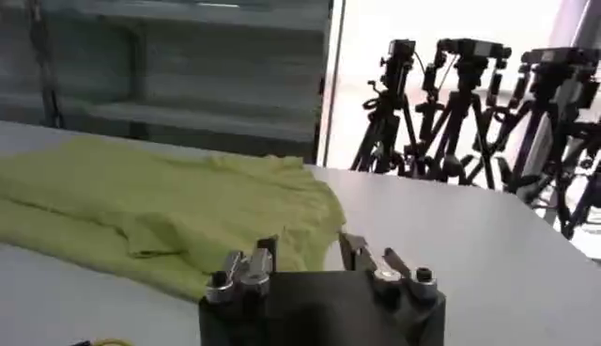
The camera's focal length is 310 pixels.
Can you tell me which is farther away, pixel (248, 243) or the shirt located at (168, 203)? The shirt located at (168, 203).
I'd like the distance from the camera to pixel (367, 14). 1383 millimeters.
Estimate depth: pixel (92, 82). 1226 millimeters.
